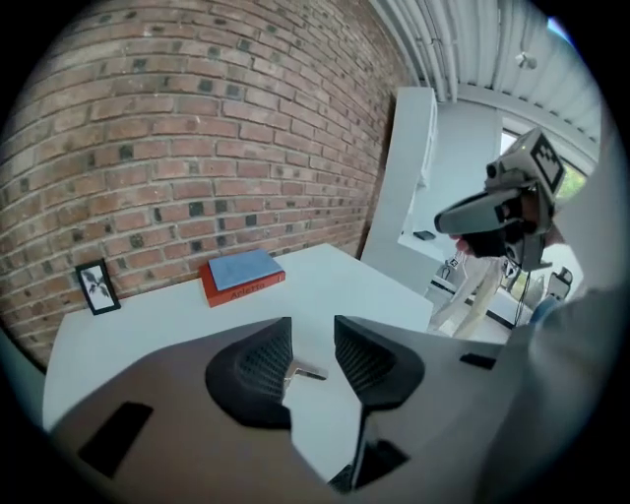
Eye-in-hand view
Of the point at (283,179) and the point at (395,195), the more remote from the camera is the point at (395,195).
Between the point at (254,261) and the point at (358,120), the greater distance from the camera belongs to the point at (358,120).
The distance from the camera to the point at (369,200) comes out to 43.6 in.
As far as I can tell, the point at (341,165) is 28.3 in from the camera.
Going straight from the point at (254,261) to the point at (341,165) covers 25.1 in.
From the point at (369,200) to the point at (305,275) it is 34.3 in.
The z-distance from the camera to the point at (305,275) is 21.9 in.
